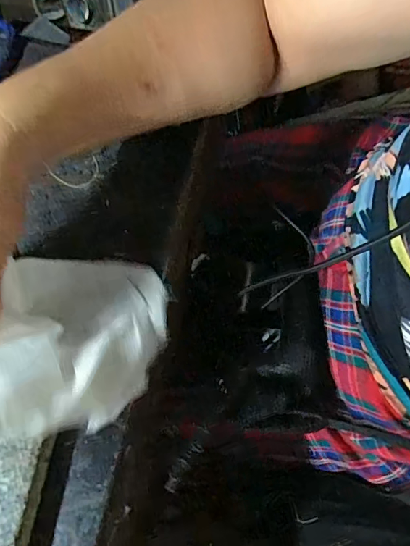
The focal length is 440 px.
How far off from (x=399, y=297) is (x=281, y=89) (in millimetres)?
186

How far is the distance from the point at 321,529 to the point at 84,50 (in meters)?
0.451

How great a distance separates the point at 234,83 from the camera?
0.301m

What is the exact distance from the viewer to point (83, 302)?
30.3 centimetres

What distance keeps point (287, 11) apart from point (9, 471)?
32.8 centimetres

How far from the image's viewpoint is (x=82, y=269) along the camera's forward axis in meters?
0.310

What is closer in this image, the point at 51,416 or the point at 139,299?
the point at 51,416

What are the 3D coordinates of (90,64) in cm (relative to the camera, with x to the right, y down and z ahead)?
(-6.1, -11.5, 26.3)

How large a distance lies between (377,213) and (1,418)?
0.284 metres

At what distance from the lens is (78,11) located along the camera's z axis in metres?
0.940

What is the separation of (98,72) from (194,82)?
0.060 meters

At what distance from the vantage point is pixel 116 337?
0.285 m

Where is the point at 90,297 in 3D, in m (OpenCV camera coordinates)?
(-0.073, 0.019, 0.305)

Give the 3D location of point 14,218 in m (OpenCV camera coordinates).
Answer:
(-0.096, -0.027, 0.245)

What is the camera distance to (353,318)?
1.181 ft

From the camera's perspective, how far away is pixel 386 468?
0.393 meters

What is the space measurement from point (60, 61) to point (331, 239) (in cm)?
24.6

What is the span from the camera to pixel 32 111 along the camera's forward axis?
0.242 metres

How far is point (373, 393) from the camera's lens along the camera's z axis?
0.354 meters
